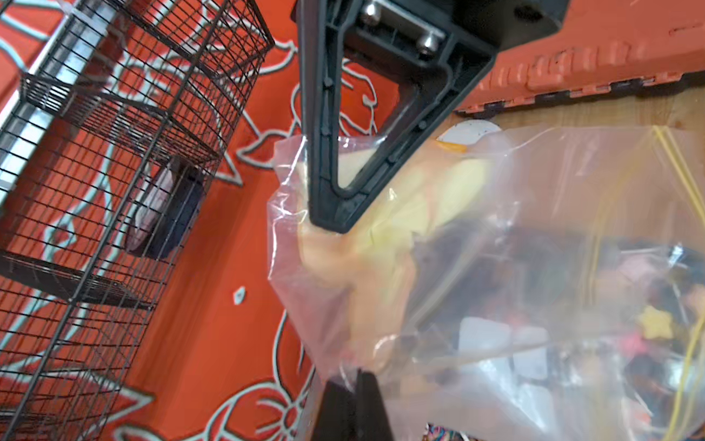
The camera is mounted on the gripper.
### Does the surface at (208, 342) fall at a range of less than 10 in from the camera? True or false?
false

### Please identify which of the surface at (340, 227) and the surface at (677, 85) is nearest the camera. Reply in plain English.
Depth-wise, of the surface at (340, 227) and the surface at (677, 85), the nearer is the surface at (340, 227).

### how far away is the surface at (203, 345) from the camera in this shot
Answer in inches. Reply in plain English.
Relative to the camera, the surface at (203, 345) sits at a depth of 16.9 in.

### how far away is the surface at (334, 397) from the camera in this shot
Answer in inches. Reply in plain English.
Along the camera's viewing axis, the surface at (334, 397) is 3.4 in out.

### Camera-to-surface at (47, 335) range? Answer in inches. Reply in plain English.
The depth of the surface at (47, 335) is 13.0 in.

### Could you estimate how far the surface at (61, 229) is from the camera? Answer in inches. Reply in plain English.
The z-distance from the camera to the surface at (61, 229) is 12.8 in.

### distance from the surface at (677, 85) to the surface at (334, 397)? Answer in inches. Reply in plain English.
Between the surface at (677, 85) and the surface at (334, 397), the distance is 16.0 in.

